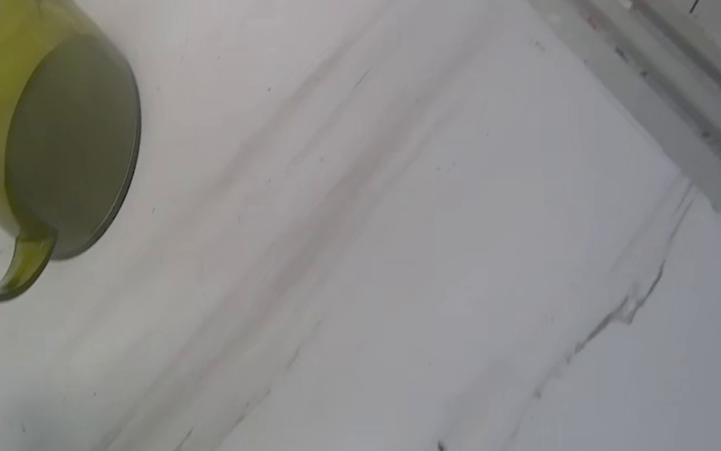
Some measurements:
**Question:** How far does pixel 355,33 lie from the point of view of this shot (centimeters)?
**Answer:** 36.9 cm or so.

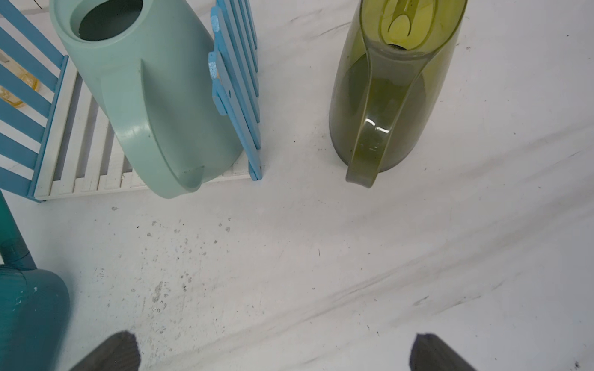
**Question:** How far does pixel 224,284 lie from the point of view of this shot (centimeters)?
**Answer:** 30.1 cm or so.

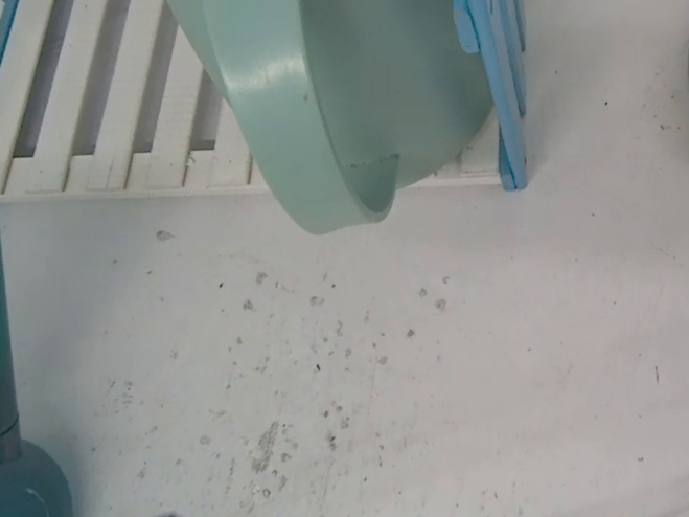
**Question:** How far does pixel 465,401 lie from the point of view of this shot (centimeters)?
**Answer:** 32.5 cm or so.

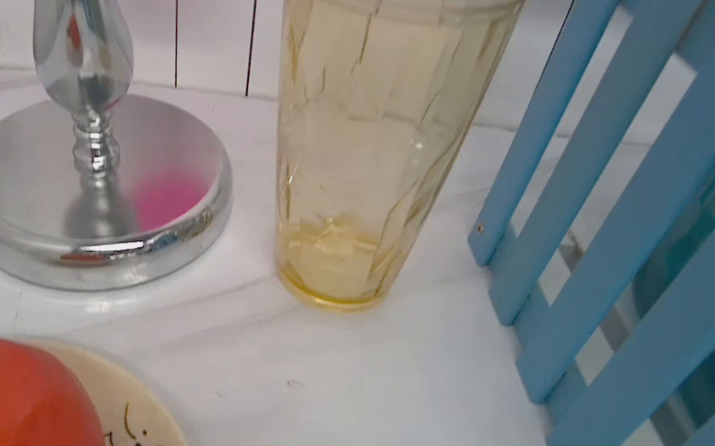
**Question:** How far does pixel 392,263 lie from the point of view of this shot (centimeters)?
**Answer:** 26.3 cm or so.

